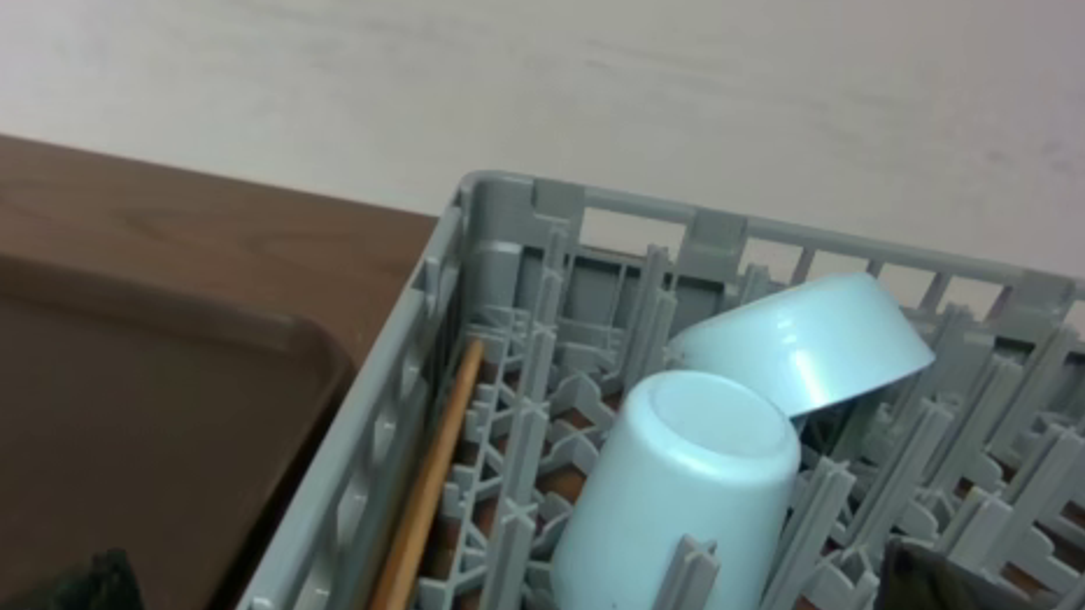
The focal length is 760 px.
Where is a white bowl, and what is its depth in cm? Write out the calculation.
Position in the image: (816, 345)
Edges: (780, 294), (818, 409)
Apparent size = √((818 − 780)² + (409 − 294)²) = 121 px
Physical size ≈ 5.0 cm
Depth = focal length × physical size ÷ apparent size = 760 × 5.0 ÷ 121 = 31.4 cm
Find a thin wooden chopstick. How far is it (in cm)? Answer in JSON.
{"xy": [396, 578], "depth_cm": 27.7}
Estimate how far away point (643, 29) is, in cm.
53.0
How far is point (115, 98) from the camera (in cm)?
61.4
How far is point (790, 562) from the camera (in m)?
0.27
